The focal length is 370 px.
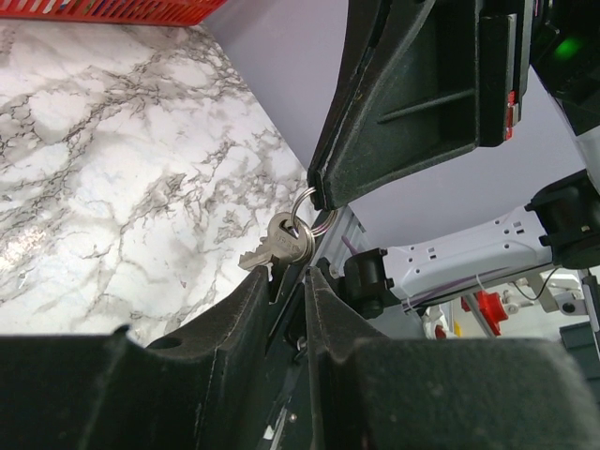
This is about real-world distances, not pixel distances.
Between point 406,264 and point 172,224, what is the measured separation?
0.30 meters

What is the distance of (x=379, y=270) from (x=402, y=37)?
40.9 centimetres

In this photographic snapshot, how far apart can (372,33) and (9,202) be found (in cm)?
33.2

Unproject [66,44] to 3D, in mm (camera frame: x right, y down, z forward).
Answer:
(-272, -213, 418)

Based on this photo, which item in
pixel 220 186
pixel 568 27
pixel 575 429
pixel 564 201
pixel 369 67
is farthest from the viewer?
pixel 220 186

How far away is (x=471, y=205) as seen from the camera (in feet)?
2.45

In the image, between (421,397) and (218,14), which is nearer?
(421,397)

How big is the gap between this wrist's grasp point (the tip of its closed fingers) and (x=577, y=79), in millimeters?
208

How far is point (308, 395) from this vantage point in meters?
0.51

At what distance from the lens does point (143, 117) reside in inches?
18.47

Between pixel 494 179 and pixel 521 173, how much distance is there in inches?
1.84

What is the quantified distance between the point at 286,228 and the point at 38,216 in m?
0.29

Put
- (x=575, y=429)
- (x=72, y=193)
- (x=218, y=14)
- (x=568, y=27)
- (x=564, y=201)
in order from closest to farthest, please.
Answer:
(x=575, y=429) → (x=568, y=27) → (x=72, y=193) → (x=564, y=201) → (x=218, y=14)

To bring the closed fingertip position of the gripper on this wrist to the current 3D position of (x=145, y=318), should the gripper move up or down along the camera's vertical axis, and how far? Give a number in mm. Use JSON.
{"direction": "down", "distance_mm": 71}

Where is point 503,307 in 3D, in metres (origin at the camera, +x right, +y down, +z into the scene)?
(0.793, 0.309, 1.434)

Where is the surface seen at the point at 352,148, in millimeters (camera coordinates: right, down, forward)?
(17, -28, 125)

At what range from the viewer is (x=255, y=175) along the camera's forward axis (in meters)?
0.61

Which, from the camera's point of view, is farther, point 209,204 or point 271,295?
point 209,204

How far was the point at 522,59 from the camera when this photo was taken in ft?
0.48

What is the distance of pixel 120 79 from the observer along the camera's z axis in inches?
18.20

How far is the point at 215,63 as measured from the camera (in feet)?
2.14

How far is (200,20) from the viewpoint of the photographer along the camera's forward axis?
615 mm

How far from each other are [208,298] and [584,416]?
43.7 cm

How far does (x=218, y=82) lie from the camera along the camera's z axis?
25.12 inches

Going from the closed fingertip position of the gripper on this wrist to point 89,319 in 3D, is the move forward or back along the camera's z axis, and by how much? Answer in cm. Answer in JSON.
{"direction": "forward", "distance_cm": 17.8}

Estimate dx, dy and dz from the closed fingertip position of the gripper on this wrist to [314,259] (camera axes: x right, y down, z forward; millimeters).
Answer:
(28, 34, 504)
